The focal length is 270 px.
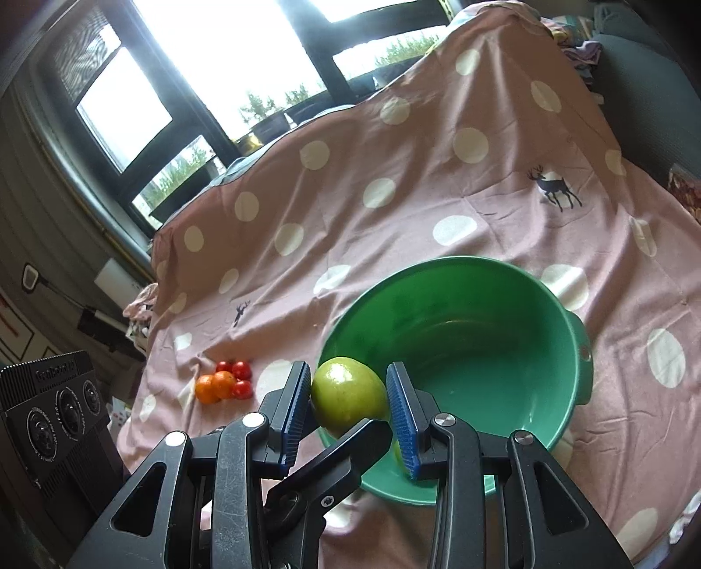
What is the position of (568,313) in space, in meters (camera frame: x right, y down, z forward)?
(0.153, 0.009, 0.143)

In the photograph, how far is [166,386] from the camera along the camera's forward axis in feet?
1.399

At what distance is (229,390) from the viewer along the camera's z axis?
337mm

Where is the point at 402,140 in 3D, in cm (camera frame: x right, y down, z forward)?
(10.1, -30.9, 44.9)

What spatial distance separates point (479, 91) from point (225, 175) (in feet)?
2.001

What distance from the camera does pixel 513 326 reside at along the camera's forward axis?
21.5cm

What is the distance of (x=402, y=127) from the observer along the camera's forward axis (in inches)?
17.42

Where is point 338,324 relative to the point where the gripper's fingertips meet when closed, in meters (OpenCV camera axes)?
(-0.011, -0.015, 0.111)

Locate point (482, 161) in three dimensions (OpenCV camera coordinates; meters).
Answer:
(0.226, -0.237, 0.376)

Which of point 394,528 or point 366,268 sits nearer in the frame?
point 394,528

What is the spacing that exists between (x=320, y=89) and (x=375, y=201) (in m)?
0.909

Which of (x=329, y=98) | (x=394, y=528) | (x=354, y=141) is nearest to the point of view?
(x=394, y=528)

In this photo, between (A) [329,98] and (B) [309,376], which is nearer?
(B) [309,376]

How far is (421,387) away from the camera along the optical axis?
0.797 ft

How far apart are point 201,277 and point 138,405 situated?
0.369 m

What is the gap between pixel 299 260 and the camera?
46.2 centimetres

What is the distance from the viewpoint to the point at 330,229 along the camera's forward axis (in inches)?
18.70

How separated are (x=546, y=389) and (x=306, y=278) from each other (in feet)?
1.243

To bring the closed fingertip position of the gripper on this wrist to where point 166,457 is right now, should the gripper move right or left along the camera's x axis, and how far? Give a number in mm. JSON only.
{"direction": "left", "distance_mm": 53}

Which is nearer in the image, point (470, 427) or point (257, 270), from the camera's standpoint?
point (470, 427)

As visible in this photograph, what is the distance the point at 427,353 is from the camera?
0.856 ft

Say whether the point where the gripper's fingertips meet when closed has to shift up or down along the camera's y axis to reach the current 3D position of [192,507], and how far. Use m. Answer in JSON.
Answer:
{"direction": "down", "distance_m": 0.021}

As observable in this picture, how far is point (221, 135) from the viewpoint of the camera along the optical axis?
920mm

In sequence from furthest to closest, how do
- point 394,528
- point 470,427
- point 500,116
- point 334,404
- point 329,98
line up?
1. point 329,98
2. point 500,116
3. point 394,528
4. point 334,404
5. point 470,427

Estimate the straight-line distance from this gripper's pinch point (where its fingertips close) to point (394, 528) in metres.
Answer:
0.143

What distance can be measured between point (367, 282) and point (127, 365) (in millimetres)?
2105

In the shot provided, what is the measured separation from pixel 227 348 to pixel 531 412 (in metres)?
0.412
